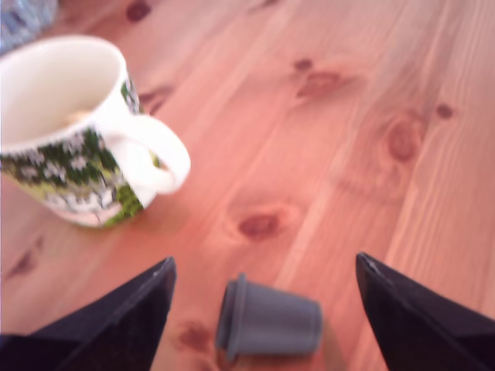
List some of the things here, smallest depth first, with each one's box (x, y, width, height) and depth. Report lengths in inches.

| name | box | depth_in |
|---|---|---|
| gray plastic cup | [216, 274, 107, 87] | 5.8 |
| white floral mug | [0, 36, 190, 190] | 5.9 |
| clear plastic bottle | [0, 0, 58, 55] | 12.8 |

